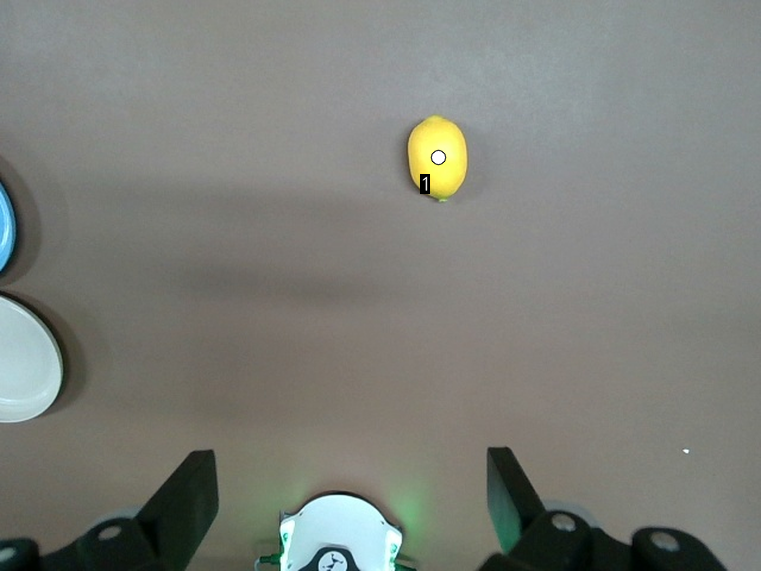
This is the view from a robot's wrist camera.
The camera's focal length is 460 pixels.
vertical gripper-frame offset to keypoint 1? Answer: Up by 6.2 in.
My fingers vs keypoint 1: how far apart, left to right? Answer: Right by 2.8 in.
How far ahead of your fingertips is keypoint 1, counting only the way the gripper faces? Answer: Roughly 13.3 in.
